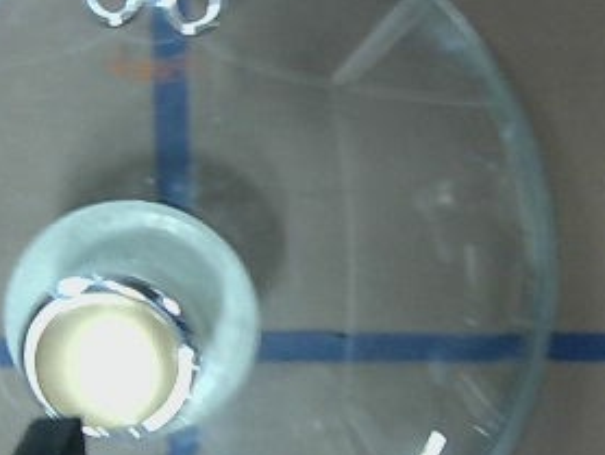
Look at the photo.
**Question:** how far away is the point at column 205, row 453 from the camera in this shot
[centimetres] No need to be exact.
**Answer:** 33cm

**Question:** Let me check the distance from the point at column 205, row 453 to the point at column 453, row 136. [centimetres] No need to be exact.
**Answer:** 13cm

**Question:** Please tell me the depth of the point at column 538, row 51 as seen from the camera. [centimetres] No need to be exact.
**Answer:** 29cm

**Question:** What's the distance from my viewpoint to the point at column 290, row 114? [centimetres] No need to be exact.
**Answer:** 29cm

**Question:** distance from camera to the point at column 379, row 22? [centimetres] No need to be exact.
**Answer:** 28cm

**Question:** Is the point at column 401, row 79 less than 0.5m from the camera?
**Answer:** Yes

